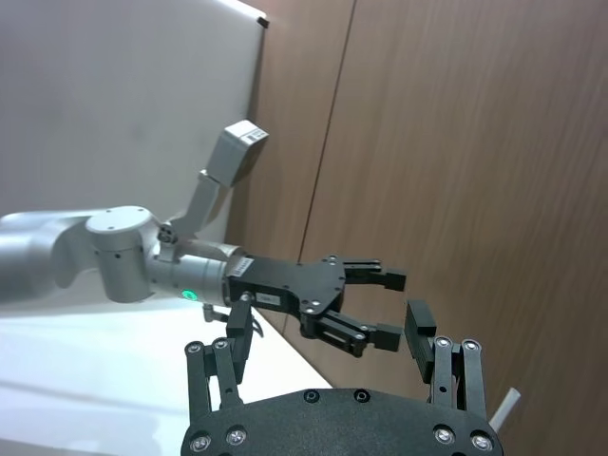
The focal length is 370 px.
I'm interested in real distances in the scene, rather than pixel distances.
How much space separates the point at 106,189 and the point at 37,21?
0.330 meters

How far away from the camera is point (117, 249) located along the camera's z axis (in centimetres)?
33.5

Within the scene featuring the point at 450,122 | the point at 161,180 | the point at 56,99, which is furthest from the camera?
the point at 161,180

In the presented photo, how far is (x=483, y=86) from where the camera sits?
1.457 feet

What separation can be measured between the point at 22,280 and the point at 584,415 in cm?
51.8

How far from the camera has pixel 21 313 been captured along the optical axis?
25.59 inches

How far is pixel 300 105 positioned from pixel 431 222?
0.402m

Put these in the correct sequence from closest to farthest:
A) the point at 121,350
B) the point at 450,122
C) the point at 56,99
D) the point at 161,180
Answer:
the point at 450,122, the point at 121,350, the point at 56,99, the point at 161,180

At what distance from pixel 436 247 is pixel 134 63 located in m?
0.712

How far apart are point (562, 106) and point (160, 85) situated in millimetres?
757

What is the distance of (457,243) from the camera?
18.31 inches

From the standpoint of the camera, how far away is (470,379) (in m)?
0.135

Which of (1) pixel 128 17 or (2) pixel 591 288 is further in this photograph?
(1) pixel 128 17

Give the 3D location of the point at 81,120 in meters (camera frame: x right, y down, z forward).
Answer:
(-0.460, -0.222, 0.758)

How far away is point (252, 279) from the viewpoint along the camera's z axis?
316 millimetres

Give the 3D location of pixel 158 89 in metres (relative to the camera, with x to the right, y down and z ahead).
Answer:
(-0.326, -0.306, 0.820)

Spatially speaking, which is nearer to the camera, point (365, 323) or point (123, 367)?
point (365, 323)

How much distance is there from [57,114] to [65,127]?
0.027 metres

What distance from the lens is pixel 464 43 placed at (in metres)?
0.468

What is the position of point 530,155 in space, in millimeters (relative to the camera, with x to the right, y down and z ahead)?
(241, -78, 397)

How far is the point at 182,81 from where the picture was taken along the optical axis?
842mm

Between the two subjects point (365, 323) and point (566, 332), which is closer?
point (365, 323)

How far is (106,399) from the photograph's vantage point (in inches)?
19.42
